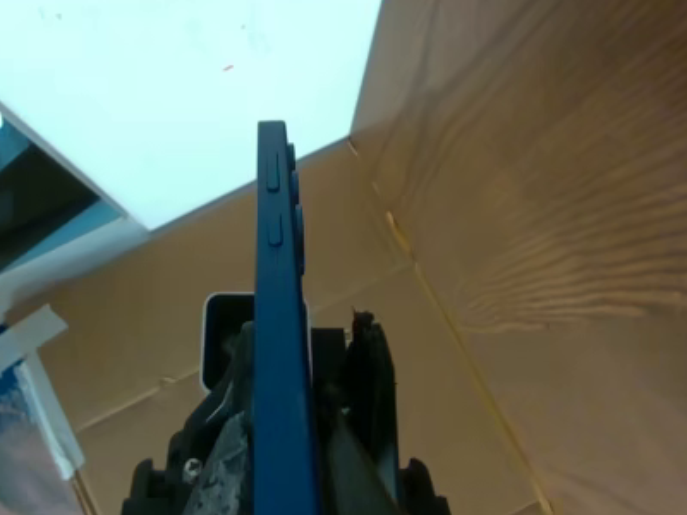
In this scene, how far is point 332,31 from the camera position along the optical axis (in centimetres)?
55.6

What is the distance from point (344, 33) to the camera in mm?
572

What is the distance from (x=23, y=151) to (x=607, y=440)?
659 millimetres

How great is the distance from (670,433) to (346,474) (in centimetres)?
46.2

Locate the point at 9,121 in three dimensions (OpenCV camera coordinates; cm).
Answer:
(-29.8, -12.2, 46.2)

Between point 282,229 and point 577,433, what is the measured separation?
592mm

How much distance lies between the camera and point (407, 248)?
2.842 feet

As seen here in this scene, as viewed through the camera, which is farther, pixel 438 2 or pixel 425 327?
pixel 425 327

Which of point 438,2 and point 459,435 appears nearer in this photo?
point 438,2

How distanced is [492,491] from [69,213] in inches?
28.66

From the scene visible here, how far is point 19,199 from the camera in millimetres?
665

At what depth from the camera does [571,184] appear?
1.371ft

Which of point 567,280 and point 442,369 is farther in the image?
point 442,369

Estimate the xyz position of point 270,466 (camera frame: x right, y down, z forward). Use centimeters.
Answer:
(-1.0, 2.7, 7.2)

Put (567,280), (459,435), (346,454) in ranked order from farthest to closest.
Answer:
(459,435) → (567,280) → (346,454)

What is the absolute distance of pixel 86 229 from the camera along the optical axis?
84.8 cm

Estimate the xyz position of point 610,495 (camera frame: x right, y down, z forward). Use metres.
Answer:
(0.272, 0.245, 0.613)

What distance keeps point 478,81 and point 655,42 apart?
6.93 inches

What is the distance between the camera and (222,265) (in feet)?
2.87

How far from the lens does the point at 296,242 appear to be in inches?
4.57

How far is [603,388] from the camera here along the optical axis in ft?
1.70

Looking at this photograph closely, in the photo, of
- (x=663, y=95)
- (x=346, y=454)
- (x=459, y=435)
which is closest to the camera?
(x=346, y=454)

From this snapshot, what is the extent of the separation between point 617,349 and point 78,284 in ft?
2.46
